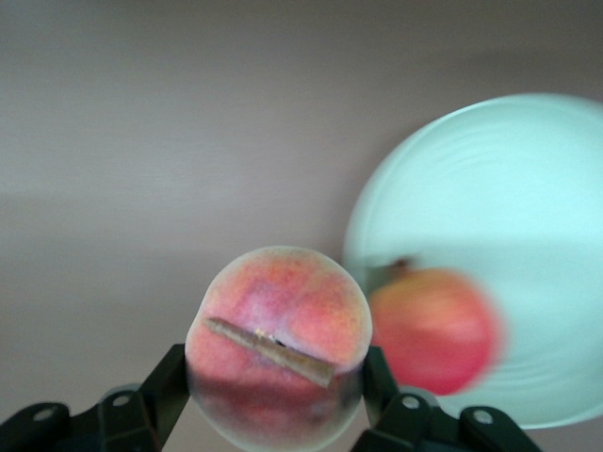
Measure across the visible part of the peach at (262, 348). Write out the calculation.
True span ≈ 6.6 cm
Edge pixels: (186, 348), (366, 348)
Span in the image = 366 − 186 = 180 px
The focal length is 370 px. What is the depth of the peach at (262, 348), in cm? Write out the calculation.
Distance = focal length × true span ÷ span in the image = 370 × 6.6 ÷ 180 = 13.6 cm
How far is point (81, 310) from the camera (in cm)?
29.8
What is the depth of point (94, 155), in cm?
29.3
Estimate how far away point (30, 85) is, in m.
0.296
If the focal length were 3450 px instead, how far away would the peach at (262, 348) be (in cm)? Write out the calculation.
Distance = focal length × true span ÷ span in the image = 3450 × 6.6 ÷ 180 = 126.5 cm
